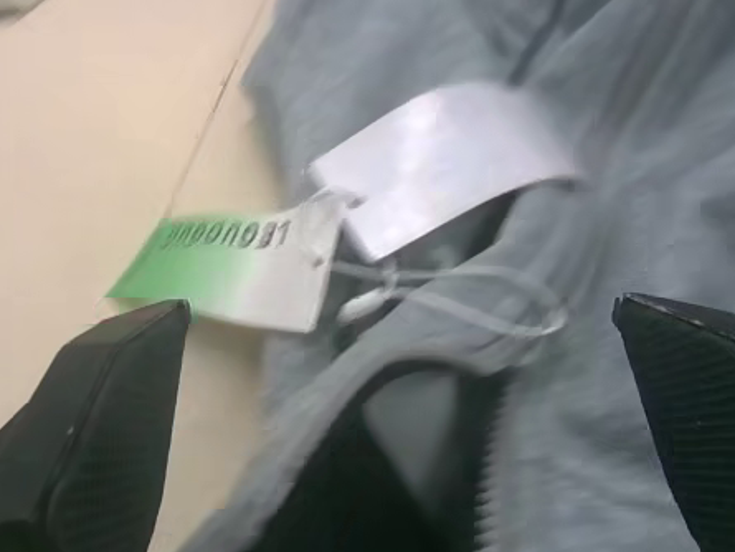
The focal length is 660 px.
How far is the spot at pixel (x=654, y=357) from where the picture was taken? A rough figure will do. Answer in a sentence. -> The distance between the lens and the spot at pixel (x=654, y=357) is 9cm.
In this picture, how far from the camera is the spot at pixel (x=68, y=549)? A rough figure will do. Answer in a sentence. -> Looking through the camera, the spot at pixel (x=68, y=549) is about 6cm away.
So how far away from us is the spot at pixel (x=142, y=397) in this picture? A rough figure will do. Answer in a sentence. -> Along the camera's viewing axis, the spot at pixel (x=142, y=397) is 8cm out.
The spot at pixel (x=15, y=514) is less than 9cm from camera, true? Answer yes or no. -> Yes.
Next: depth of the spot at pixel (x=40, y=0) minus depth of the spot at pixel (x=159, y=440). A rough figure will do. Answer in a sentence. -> Subtracting the depth of the spot at pixel (x=159, y=440) from that of the spot at pixel (x=40, y=0) gives 34cm.
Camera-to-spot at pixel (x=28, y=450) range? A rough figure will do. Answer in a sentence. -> Seen from the camera, the spot at pixel (x=28, y=450) lies at a depth of 6cm.
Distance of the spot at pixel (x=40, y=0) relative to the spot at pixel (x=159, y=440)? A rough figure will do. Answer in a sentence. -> The actual distance between the spot at pixel (x=159, y=440) and the spot at pixel (x=40, y=0) is close to 45cm.
